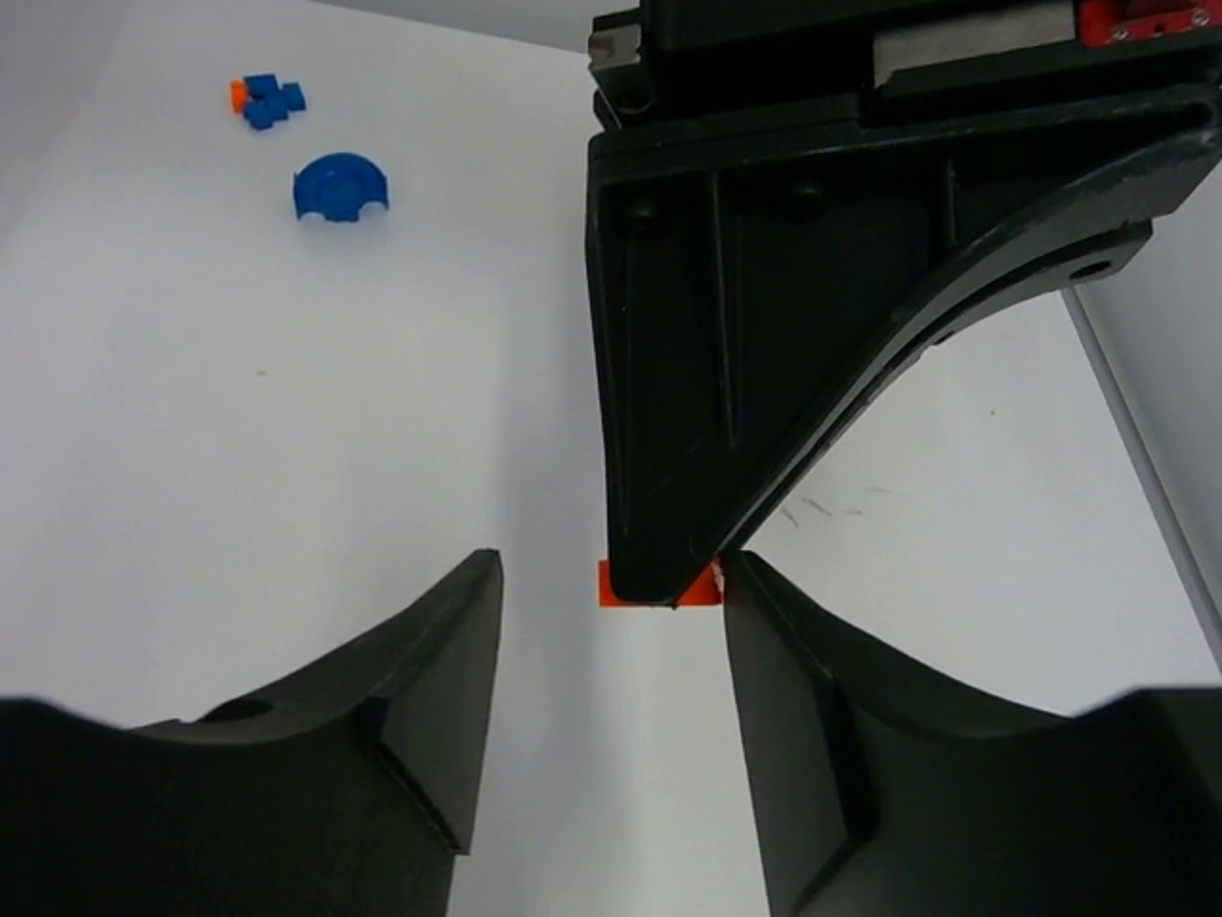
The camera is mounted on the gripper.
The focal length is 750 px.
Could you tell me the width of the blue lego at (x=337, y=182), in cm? I'd say 4.7 cm.
